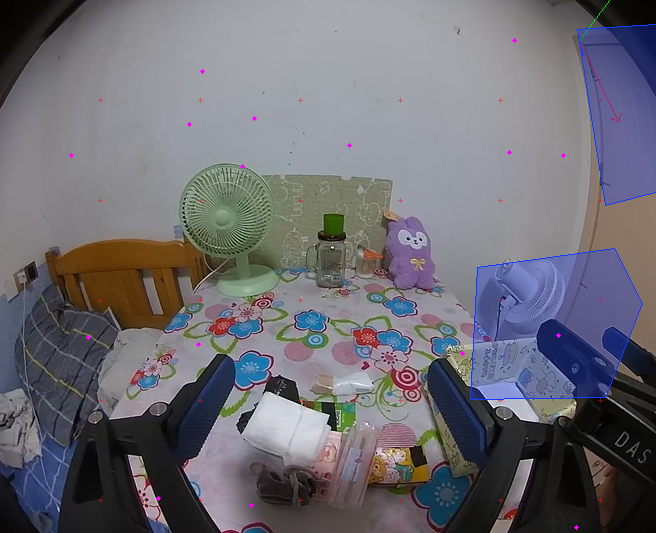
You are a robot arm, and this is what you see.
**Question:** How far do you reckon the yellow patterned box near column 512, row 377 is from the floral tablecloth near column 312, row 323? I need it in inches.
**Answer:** 16.0 inches

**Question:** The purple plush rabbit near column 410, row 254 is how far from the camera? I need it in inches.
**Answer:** 26.3 inches

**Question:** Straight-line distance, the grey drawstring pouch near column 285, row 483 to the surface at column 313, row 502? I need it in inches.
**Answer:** 2.3 inches

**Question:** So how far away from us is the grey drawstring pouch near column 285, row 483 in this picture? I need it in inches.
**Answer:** 6.6 inches

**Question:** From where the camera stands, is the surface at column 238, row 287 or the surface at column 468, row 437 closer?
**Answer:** The surface at column 468, row 437

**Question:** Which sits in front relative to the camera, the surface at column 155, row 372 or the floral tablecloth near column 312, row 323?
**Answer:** The surface at column 155, row 372

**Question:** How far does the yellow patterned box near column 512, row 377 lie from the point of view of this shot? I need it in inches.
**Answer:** 12.5 inches

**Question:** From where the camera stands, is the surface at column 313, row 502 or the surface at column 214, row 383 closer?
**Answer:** The surface at column 214, row 383

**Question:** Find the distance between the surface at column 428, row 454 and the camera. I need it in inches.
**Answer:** 9.3 inches

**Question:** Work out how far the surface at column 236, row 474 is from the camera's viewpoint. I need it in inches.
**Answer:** 8.1 inches

